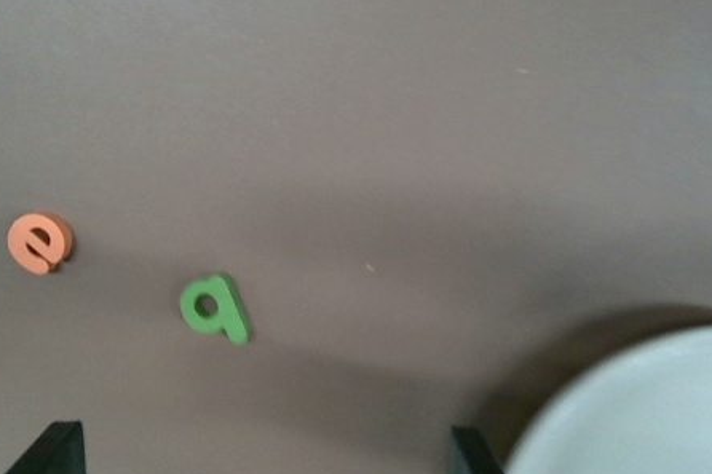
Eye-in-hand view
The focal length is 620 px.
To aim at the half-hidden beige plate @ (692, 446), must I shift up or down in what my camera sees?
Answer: down
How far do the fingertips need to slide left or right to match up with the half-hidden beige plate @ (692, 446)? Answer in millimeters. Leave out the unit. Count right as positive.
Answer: 185
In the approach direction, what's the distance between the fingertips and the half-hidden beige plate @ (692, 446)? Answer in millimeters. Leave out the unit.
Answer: 108
